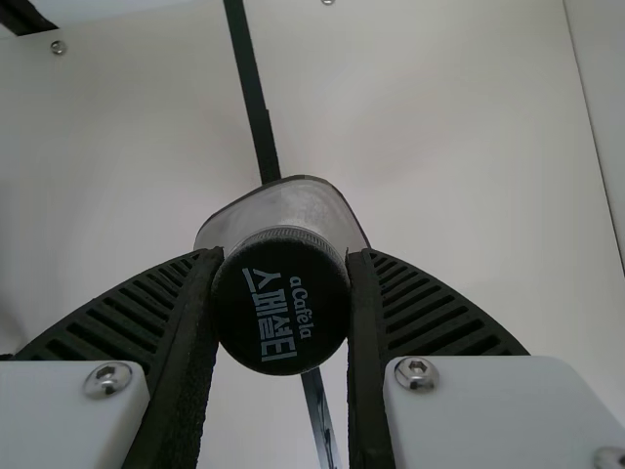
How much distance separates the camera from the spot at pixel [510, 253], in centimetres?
35.7
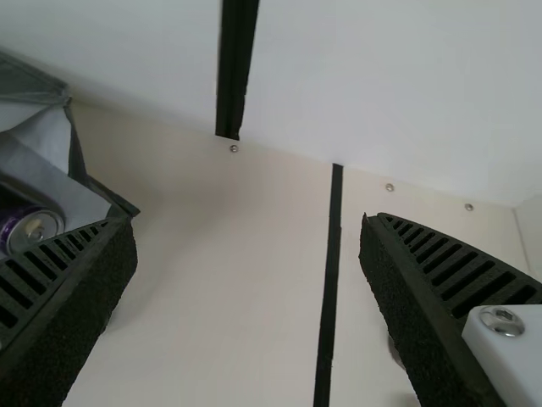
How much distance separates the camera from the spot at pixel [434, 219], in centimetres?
52.2
